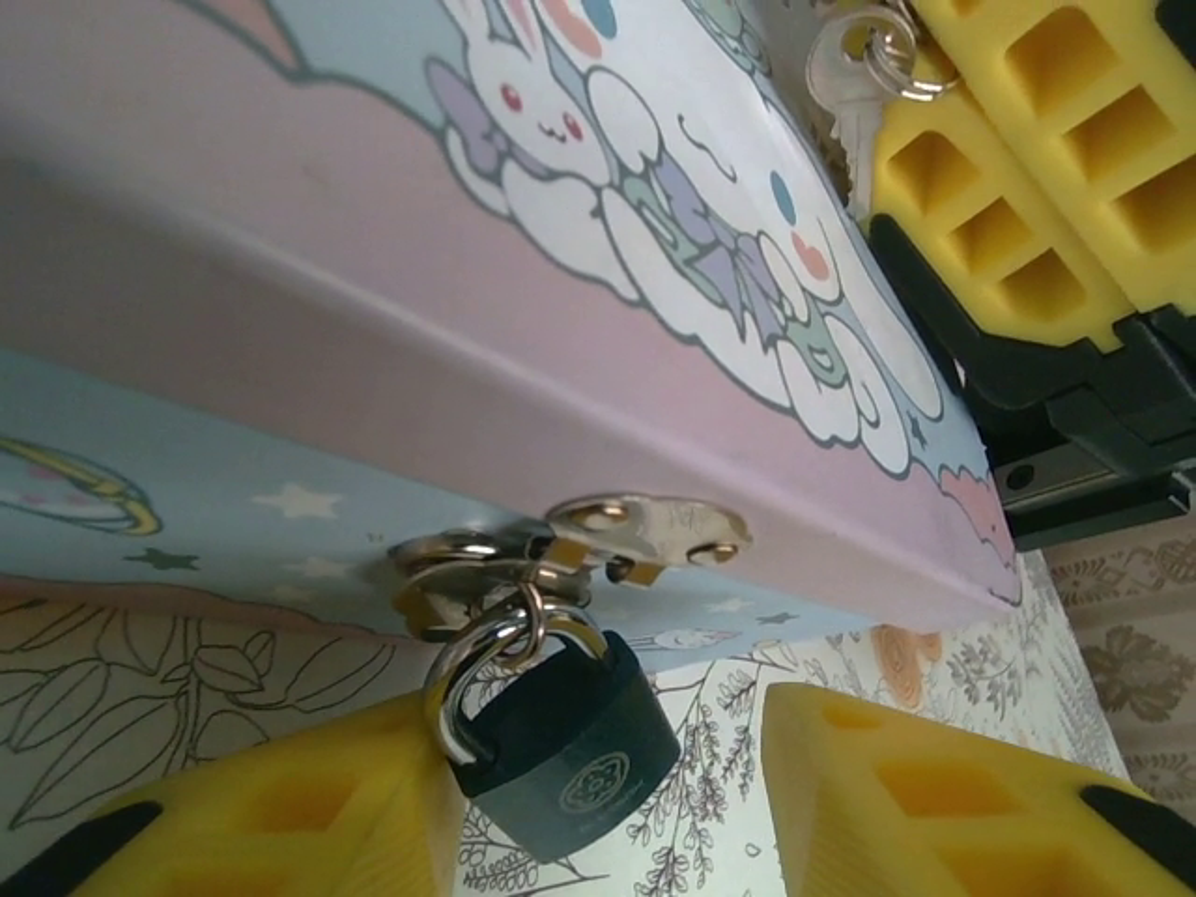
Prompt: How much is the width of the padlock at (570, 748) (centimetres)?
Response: 2.3 centimeters

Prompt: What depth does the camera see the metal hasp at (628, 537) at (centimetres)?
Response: 6.4 centimeters

